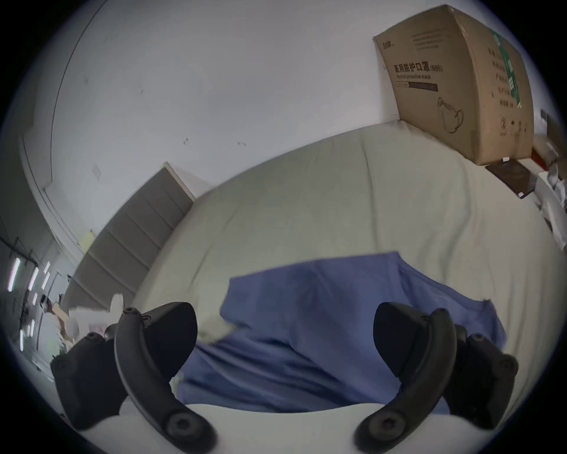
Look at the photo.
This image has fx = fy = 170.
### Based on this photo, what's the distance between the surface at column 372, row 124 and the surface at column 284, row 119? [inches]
about 19.0 in

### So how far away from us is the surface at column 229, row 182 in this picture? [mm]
about 998 mm

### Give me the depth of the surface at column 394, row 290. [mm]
about 204 mm

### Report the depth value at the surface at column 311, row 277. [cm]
about 29.2 cm

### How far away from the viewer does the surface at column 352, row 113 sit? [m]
about 0.707 m

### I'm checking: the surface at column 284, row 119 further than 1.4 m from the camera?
no

